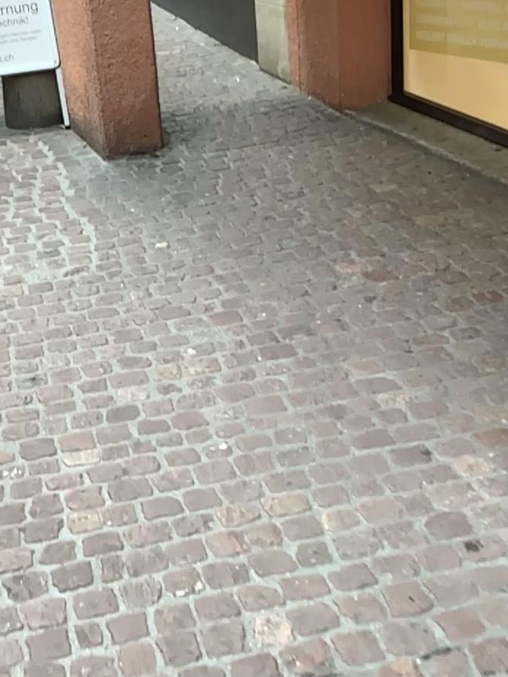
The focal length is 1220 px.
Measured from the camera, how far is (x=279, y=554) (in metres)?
2.65

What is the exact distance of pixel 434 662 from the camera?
2299mm

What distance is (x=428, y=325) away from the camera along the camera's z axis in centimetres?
370

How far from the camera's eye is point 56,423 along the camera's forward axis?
3285mm

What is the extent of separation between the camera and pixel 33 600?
8.37 feet

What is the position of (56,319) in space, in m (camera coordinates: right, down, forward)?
(-0.64, -0.06, 3.91)

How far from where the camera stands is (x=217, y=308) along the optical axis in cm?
391

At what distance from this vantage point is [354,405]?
326 centimetres

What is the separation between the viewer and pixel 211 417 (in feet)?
10.7

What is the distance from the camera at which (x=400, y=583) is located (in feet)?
8.32
